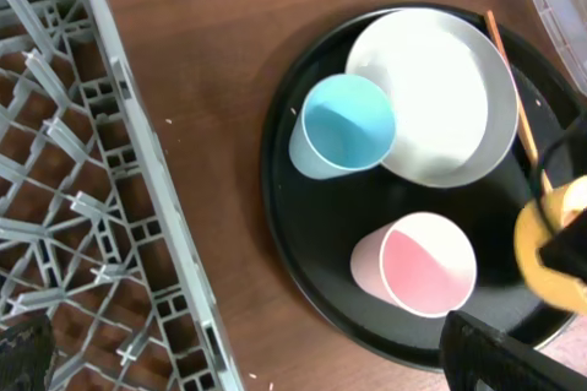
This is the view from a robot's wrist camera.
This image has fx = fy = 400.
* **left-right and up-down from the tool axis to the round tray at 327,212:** Right 73 mm and down 110 mm.
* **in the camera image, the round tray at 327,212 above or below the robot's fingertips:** Above.
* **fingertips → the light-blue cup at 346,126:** 289 mm.
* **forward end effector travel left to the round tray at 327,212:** 262 mm.
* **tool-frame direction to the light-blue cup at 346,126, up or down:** Down.
